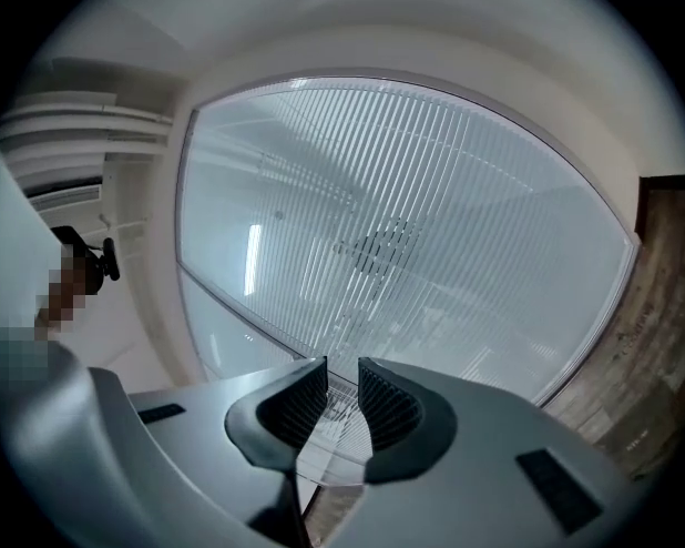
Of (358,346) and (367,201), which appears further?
(358,346)

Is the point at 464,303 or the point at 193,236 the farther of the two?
the point at 193,236

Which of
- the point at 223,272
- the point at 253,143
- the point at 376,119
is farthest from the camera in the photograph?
the point at 223,272

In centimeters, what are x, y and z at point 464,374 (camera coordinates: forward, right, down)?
(50.1, 46.6, 38.1)

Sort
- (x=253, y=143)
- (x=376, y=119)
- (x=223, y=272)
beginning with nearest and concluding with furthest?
(x=376, y=119) < (x=253, y=143) < (x=223, y=272)

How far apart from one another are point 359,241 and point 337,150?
27.0cm

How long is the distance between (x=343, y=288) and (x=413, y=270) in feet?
0.730

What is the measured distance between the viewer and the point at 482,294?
0.411 m

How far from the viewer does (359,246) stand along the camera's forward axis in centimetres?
47.6

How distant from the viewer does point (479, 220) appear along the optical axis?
1.172 ft

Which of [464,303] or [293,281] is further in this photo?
[293,281]

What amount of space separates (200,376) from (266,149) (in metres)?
2.164

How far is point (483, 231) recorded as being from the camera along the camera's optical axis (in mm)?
362

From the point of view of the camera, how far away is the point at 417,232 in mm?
417

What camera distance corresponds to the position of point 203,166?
0.561 metres

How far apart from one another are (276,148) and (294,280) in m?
0.457

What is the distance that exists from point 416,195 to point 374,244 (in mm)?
172

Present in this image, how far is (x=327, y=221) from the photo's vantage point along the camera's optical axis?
480 mm

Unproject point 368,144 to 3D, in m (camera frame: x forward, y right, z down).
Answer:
(0.380, 0.071, -0.345)

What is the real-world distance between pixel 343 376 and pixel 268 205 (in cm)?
73.9

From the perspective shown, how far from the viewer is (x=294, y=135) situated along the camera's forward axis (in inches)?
16.71

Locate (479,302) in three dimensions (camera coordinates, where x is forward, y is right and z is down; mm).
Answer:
(419, 409, 85)

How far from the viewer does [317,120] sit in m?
0.392
